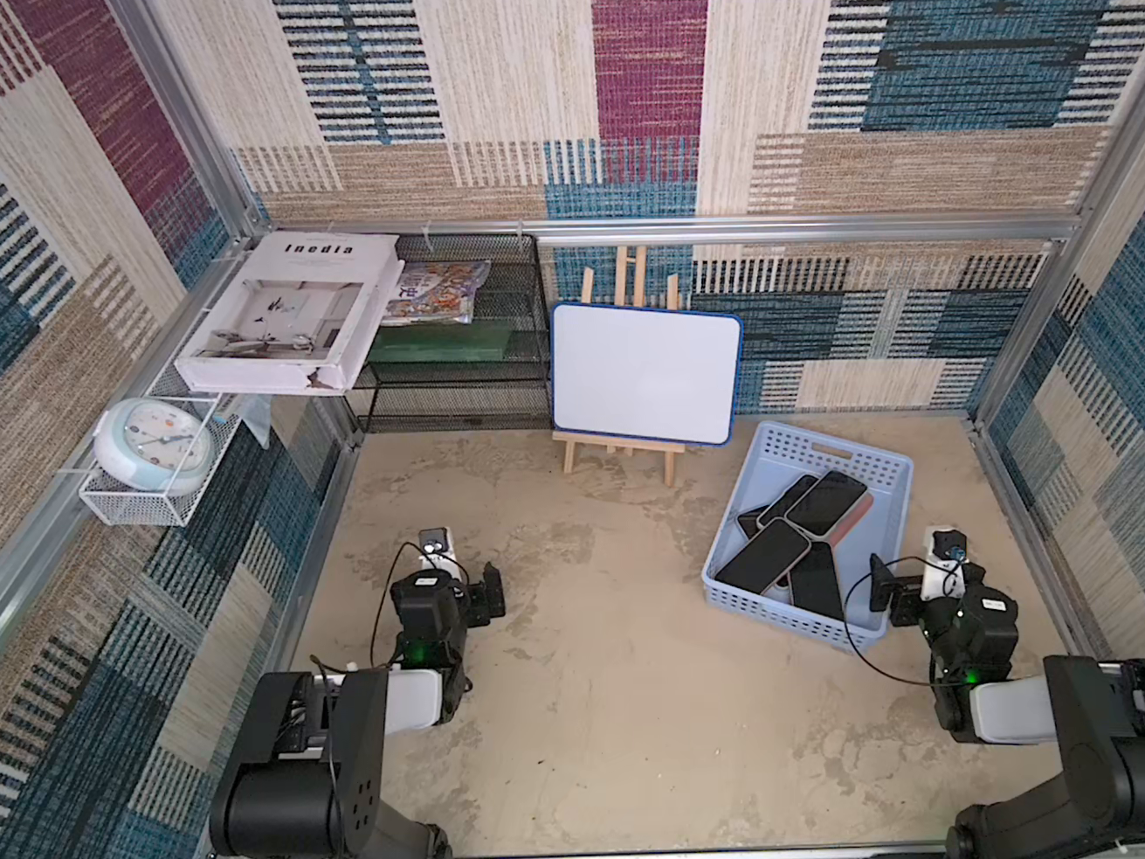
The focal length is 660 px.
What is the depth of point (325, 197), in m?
0.920
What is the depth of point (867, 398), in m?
1.246
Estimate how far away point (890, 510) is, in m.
1.085
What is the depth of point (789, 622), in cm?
93.9
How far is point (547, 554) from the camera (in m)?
1.053
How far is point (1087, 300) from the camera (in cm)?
98.2
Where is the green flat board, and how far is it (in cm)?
(479, 341), 108.6 cm
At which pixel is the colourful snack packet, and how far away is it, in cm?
(443, 293), 85.8 cm
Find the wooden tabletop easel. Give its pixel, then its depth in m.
(669, 451), 1.090 m
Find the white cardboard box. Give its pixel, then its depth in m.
(302, 311), 0.766 m
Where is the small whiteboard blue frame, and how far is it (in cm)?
(667, 358), 139.2 cm
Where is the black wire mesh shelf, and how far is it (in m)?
(490, 373), 1.170 m
